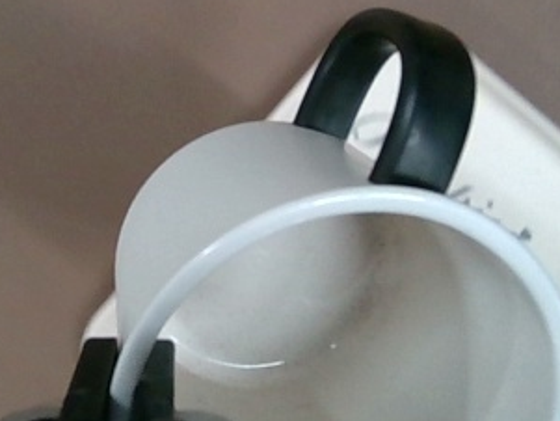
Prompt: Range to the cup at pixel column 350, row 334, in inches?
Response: 8 in

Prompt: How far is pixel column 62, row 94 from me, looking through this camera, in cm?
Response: 30 cm

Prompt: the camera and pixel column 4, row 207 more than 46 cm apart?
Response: no

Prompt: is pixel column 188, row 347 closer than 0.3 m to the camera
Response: yes

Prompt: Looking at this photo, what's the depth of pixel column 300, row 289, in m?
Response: 0.21 m

